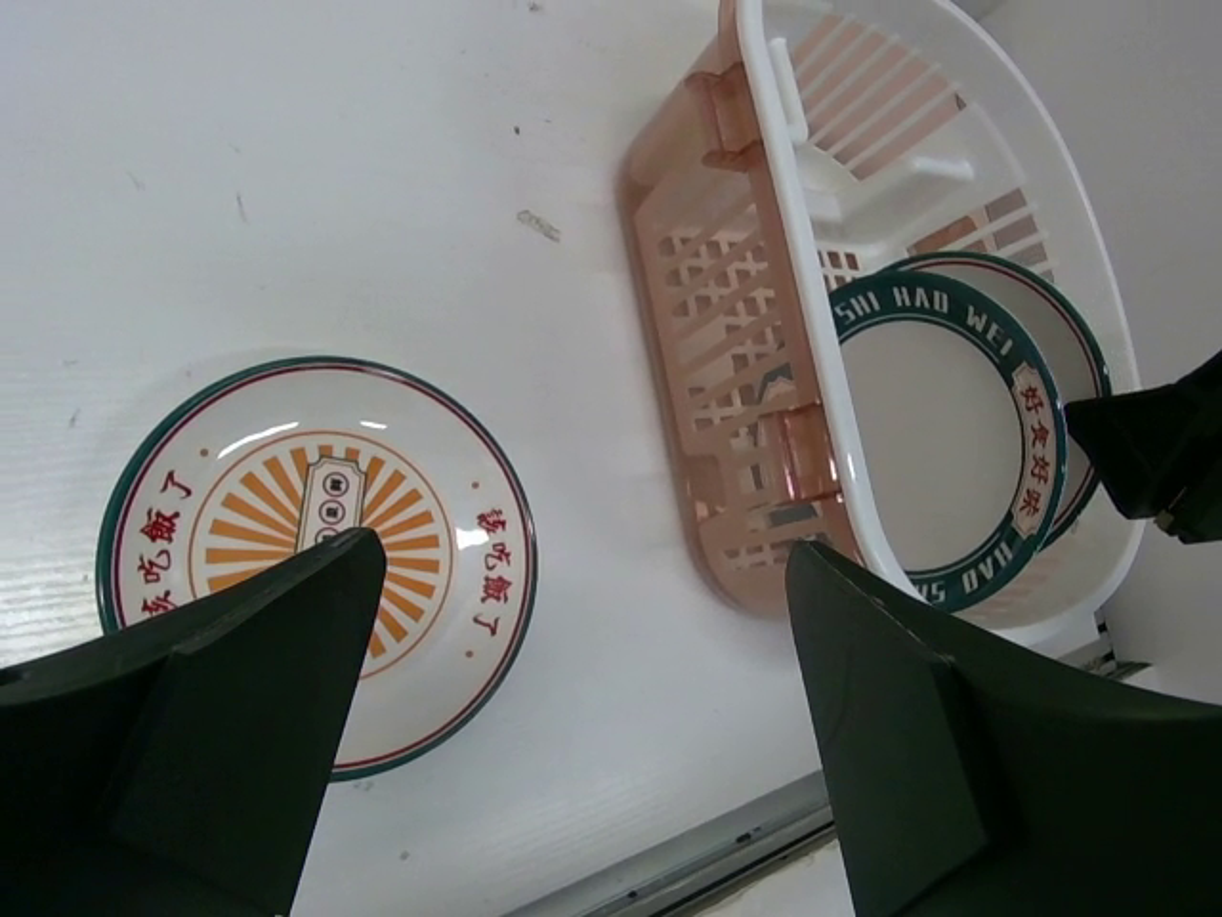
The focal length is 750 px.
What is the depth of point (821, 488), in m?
0.34
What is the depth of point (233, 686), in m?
0.09
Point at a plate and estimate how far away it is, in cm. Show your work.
Pixel: (291, 453)
Opposite edges: (154, 434), (510, 663)
Apparent span = sqrt((510 - 154)^2 + (663 - 434)^2) = 423 px
True span: about 19.6 cm
Depth = focal length * true span / apparent span = 750 * 19.6 / 423 = 34.8 cm
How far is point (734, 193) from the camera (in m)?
0.40
